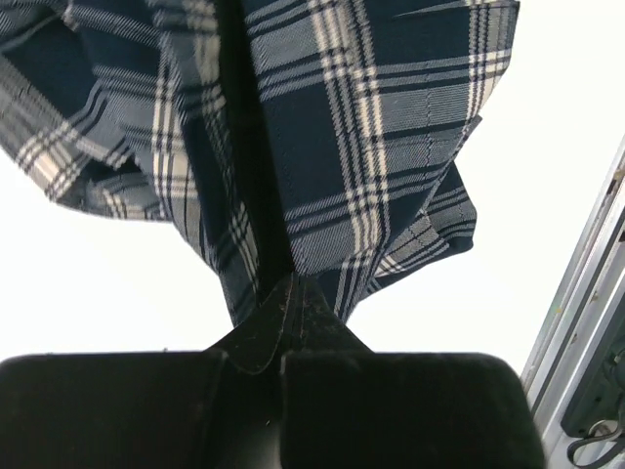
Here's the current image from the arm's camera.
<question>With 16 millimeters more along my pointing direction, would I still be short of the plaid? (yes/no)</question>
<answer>yes</answer>
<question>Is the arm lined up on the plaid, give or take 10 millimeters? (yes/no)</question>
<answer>no</answer>
